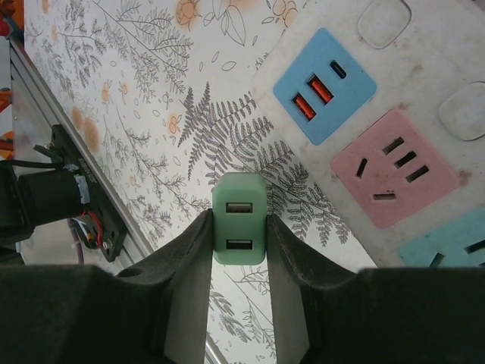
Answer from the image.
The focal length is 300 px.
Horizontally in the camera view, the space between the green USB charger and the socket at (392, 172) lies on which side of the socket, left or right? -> left
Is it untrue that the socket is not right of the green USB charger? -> yes
